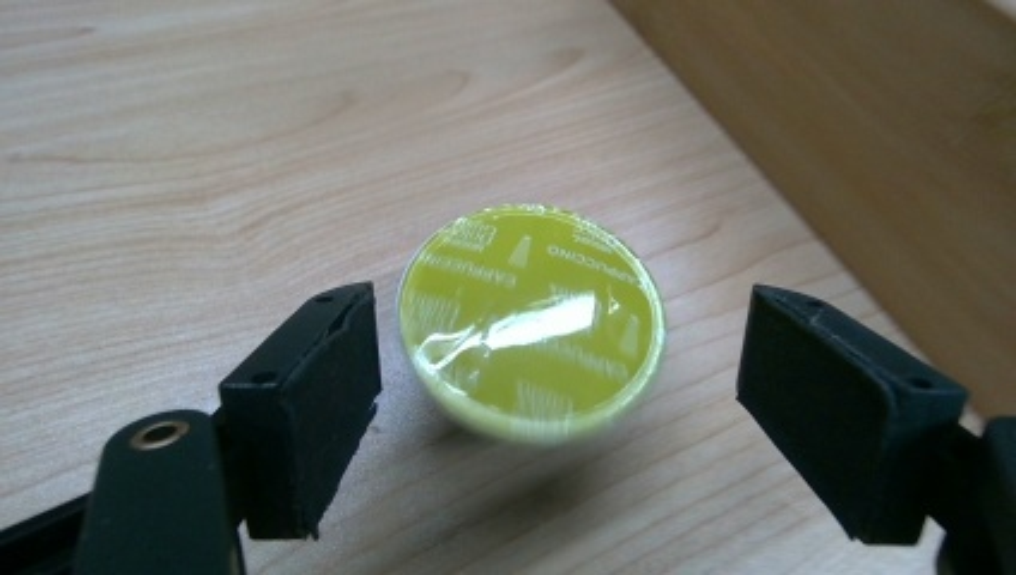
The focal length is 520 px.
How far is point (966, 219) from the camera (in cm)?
12.9
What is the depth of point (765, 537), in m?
0.12
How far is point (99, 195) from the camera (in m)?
0.15
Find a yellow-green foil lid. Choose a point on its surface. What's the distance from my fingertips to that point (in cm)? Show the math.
Where the fingertips would meet: at (552, 322), depth ≈ 11.4 cm
Yellow-green foil lid: at (530, 310), depth ≈ 10.0 cm
Forward = object depth - fingertip depth = 10.0 - 11.4 = -1.4 cm
Right of the fingertips ≈ -0.5 cm
Down from the fingertips ≈ -0.3 cm
Distance = sqrt(forward^2 + right^2 + down^2) = sqrt((-1.4)^2 + (-0.5)^2 + (-0.3)^2) = 1.5 cm
